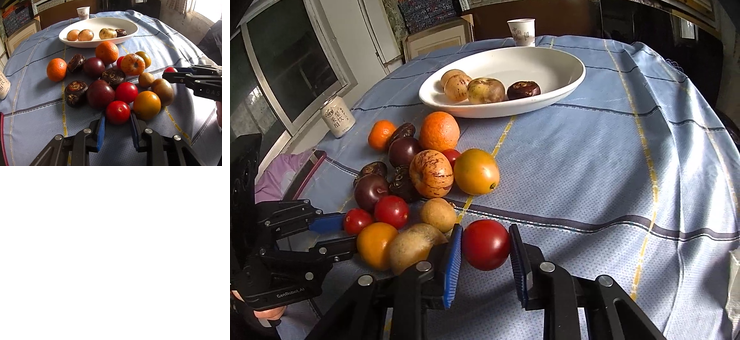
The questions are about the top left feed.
The small red tomato at pixel (118,111) — how wide is it in reality? Give it in centimetres.
Answer:
around 2.9 cm
Quick one: depth of the white oval dish at pixel (97,24)? Give it in centimetres.
Answer:
around 32.9 cm
Which object lies further away from the lens, the paper cup at pixel (83,13) or the small red tomato at pixel (118,111)?
Answer:
the paper cup
